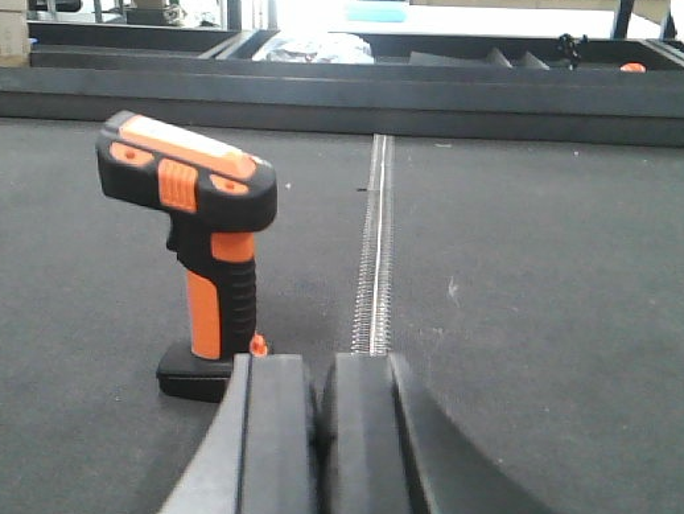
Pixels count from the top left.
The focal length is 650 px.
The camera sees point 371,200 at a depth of 75.6 cm.
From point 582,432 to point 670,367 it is 10.9 cm.
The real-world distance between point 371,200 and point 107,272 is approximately 30.7 cm.
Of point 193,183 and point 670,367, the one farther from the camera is point 670,367.
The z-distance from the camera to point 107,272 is 59.3 cm.
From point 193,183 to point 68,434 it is 18.5 cm.
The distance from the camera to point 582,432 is 43.5 cm.
